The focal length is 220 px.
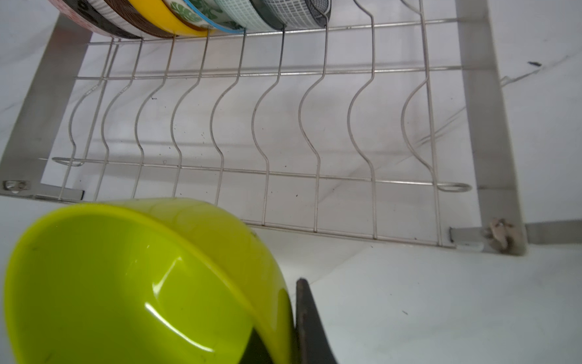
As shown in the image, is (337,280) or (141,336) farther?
(337,280)

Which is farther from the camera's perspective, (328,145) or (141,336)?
(328,145)

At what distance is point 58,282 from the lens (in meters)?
0.083

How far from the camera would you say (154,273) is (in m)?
0.109

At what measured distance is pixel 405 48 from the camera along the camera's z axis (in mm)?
196

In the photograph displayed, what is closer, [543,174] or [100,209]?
[100,209]

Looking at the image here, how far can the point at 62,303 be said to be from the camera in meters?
0.086

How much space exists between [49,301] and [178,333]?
53mm

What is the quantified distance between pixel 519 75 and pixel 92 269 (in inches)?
12.44

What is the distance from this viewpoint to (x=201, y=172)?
0.207 meters

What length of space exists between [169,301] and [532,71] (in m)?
0.311

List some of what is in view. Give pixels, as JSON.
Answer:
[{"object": "dish rack", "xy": [479, 116]}]

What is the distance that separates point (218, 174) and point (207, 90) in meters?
0.084

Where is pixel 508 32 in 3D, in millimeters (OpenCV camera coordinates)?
(195, -125, 196)

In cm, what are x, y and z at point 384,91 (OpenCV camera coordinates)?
(8.2, -7.4, 19.2)

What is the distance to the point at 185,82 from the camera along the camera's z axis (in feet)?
0.744

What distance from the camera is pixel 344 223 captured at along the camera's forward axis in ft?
0.615

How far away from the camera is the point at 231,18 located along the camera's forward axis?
18.0 centimetres
